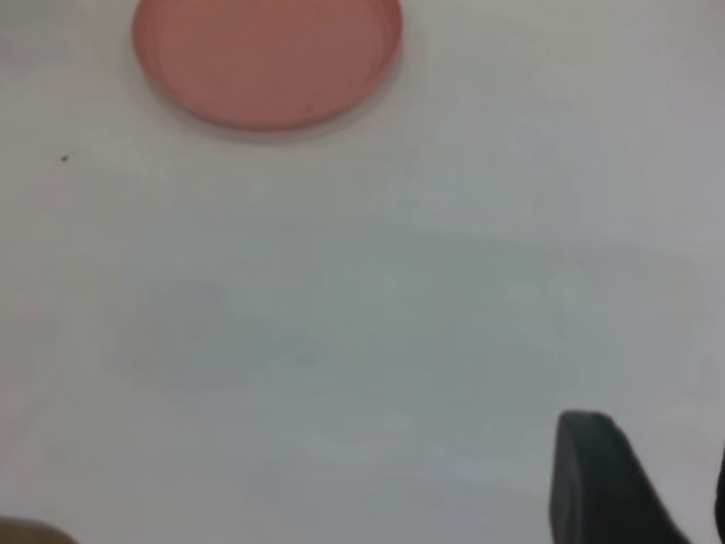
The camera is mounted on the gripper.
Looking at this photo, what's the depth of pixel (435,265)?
498 mm.
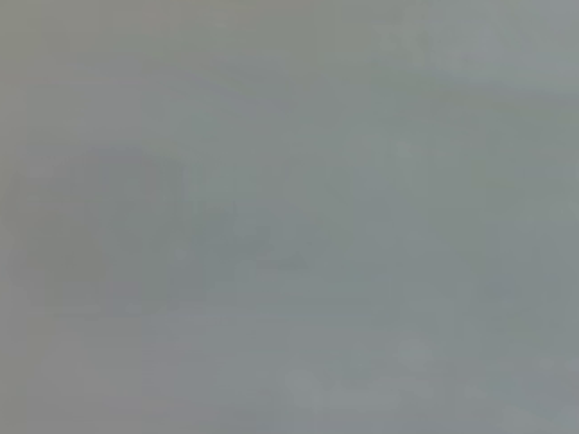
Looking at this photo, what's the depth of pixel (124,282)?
469 mm.
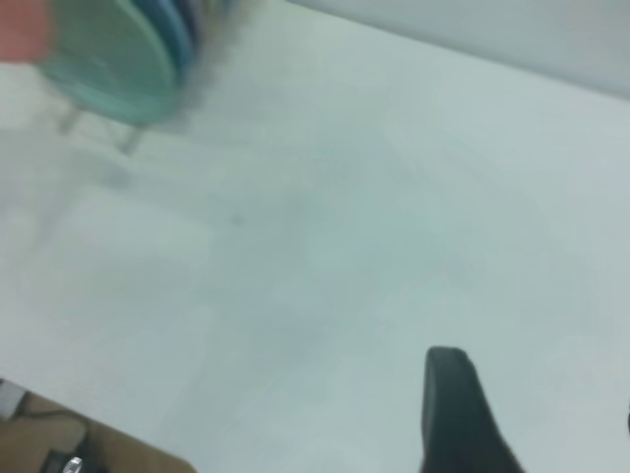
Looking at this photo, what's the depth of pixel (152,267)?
631 mm.
